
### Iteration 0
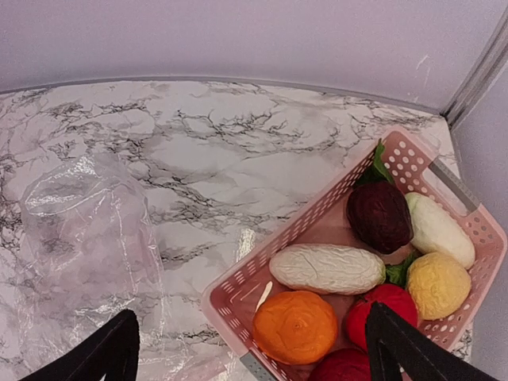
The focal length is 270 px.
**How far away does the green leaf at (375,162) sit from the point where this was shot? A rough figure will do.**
approximately 29 centimeters

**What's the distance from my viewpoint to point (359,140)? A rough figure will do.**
approximately 38 centimeters

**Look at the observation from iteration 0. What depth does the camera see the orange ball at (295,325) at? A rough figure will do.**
approximately 22 centimeters

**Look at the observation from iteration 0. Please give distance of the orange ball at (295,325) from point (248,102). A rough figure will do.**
approximately 32 centimeters


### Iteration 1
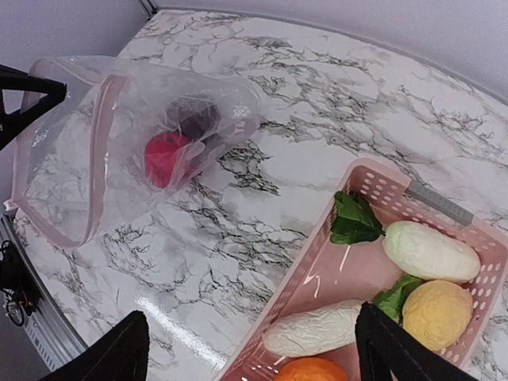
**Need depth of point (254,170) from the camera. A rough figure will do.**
approximately 38 centimeters

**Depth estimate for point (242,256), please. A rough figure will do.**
approximately 35 centimeters

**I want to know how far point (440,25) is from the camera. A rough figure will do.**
approximately 30 centimeters

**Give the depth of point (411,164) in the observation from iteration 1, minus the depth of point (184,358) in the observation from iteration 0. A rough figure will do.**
6 centimeters


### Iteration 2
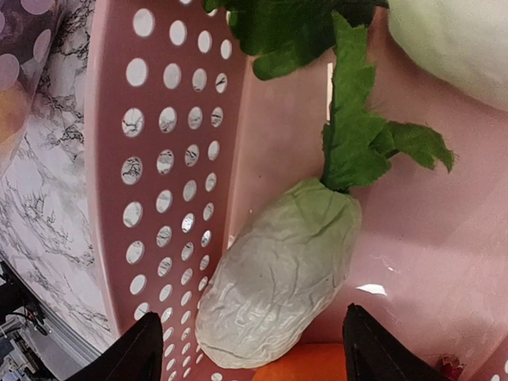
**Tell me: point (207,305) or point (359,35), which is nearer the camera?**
point (359,35)

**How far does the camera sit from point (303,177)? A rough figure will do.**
approximately 13 centimeters

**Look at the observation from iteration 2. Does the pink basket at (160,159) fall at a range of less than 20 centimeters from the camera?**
yes

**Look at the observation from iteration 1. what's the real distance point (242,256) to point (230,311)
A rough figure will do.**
approximately 7 centimeters

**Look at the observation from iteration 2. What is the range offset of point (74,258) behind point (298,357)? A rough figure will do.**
approximately 13 centimeters

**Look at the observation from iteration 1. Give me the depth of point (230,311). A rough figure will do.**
approximately 33 centimeters

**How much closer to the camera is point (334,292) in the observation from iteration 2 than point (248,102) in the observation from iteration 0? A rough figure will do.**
32 centimeters

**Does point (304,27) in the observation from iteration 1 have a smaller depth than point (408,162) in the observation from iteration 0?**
no

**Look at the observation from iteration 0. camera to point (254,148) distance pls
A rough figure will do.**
approximately 38 centimeters

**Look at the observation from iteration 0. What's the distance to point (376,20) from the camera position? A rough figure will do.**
approximately 31 centimeters

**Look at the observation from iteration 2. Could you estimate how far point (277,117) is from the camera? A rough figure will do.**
approximately 13 centimeters

